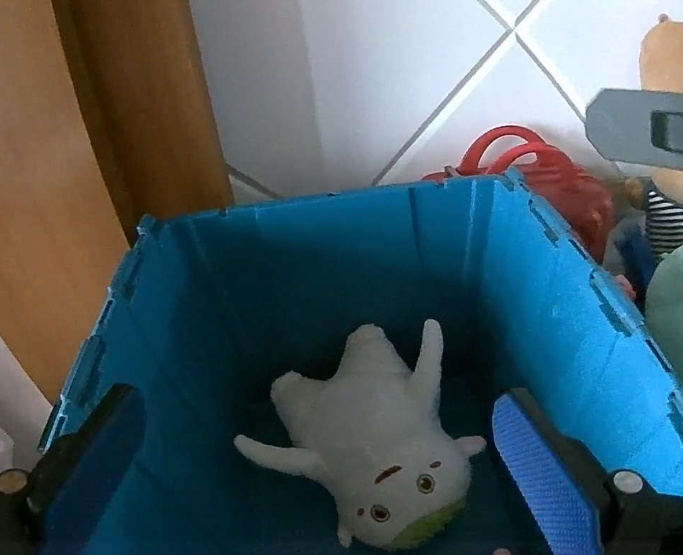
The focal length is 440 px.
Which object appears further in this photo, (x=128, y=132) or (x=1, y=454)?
(x=1, y=454)

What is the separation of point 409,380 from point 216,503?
243 millimetres

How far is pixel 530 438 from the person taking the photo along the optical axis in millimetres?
93

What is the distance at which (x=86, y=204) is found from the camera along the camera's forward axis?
1.404 ft

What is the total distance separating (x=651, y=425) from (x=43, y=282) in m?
0.651

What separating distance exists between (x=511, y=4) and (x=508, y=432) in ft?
1.942

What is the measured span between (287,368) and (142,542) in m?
0.320

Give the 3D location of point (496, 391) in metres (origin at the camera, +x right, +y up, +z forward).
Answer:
(0.187, -0.137, 0.493)

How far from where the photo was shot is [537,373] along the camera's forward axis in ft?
1.250

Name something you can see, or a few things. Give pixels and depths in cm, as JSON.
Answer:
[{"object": "blue crate", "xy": [317, 268], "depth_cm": 48.2}]

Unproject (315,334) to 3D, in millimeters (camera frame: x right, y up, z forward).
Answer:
(-31, -69, 530)

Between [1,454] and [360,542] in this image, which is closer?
[360,542]

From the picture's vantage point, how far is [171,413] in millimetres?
361

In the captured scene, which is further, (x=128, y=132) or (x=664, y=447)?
(x=128, y=132)

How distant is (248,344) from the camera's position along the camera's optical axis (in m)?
0.530

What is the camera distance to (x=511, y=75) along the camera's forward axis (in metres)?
0.547

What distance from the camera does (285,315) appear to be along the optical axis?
0.512m

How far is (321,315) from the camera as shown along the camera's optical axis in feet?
1.693
